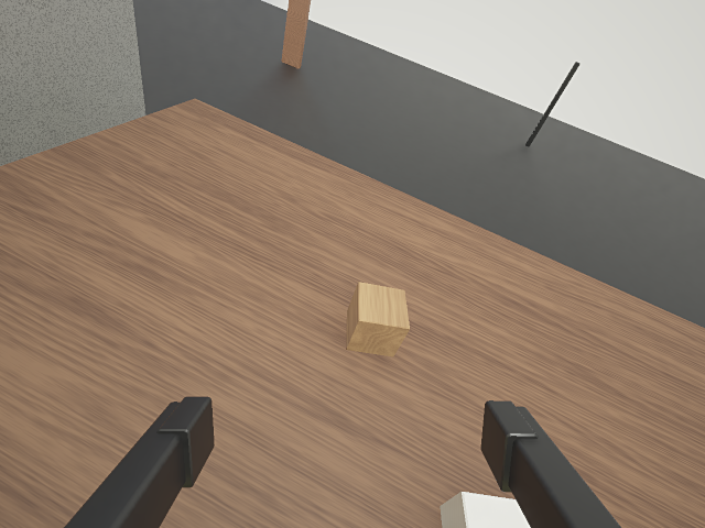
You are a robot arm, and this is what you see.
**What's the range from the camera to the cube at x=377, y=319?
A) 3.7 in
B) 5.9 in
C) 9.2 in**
C

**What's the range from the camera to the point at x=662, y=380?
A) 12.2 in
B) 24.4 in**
A

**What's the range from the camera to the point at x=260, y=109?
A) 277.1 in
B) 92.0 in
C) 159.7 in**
B

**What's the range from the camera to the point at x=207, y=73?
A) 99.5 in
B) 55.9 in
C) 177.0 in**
A

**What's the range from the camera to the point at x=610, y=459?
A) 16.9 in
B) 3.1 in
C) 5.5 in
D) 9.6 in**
D

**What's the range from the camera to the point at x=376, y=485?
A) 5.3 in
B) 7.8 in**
B

